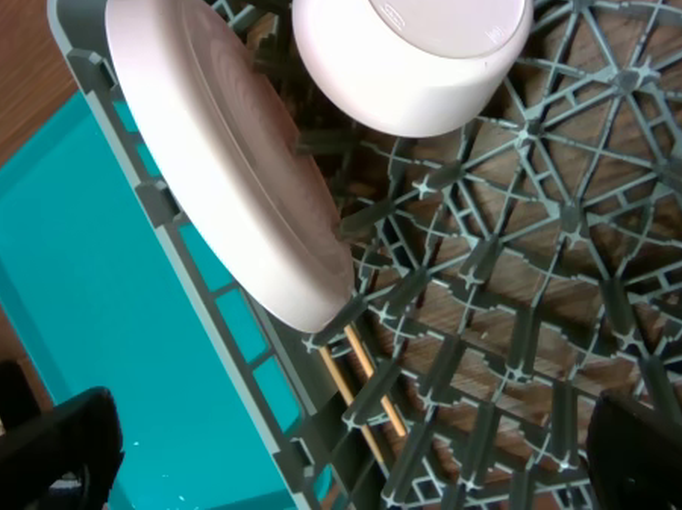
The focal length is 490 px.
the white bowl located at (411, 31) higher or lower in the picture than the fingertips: Higher.
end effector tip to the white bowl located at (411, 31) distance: 165 millimetres.
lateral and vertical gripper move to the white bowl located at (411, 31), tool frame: 24 millimetres right, then 64 millimetres up.
